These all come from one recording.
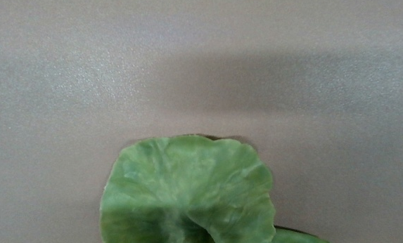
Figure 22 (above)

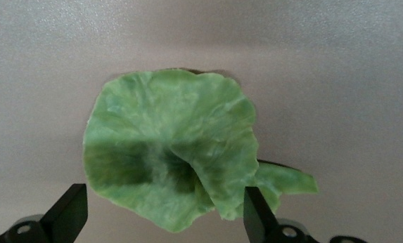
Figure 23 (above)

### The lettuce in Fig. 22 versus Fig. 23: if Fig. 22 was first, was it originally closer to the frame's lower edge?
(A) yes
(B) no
(A)

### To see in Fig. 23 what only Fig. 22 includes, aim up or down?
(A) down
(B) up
(B)

